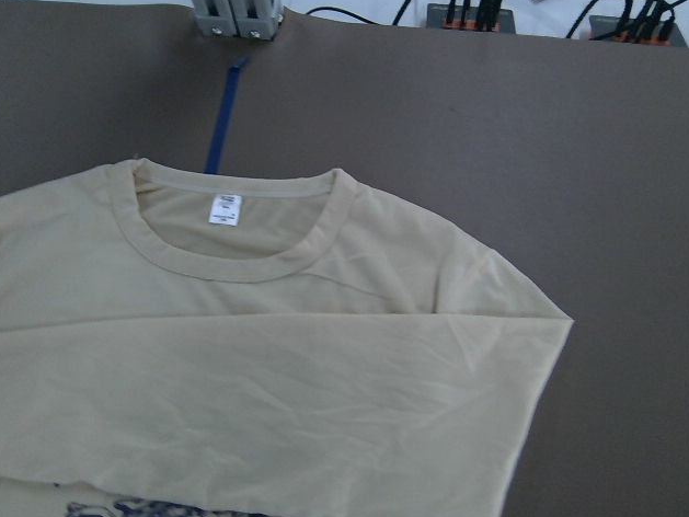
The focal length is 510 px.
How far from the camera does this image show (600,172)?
1.284 ft

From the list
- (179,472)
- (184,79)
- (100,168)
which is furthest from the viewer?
(184,79)

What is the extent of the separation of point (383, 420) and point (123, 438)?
0.578 ft

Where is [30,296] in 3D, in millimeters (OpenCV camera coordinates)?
(-232, 28, 373)

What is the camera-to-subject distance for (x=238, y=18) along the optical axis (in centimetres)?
41.3

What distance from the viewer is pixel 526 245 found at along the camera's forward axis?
0.375 metres

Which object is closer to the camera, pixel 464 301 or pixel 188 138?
pixel 464 301

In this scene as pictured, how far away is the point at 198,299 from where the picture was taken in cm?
37.0

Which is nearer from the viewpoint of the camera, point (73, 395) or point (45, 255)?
point (73, 395)

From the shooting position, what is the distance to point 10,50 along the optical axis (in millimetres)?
441

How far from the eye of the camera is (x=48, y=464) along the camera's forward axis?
33.8cm

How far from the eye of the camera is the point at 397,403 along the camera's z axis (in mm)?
343

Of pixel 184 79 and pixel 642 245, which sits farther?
pixel 184 79

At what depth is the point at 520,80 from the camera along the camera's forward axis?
417 millimetres

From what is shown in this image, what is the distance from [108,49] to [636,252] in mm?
460

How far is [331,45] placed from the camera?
17.04 inches

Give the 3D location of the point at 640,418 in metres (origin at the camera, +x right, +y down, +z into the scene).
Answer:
(0.197, 0.107, 0.337)

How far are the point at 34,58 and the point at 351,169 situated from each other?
0.972 feet

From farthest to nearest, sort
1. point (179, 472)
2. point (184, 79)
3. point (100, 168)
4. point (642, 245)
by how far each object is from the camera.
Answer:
1. point (184, 79)
2. point (100, 168)
3. point (642, 245)
4. point (179, 472)

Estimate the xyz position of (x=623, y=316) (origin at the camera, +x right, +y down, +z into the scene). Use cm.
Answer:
(19.7, 4.1, 35.8)

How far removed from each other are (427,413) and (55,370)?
261mm

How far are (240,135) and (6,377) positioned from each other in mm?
246

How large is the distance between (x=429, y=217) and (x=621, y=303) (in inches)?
5.85
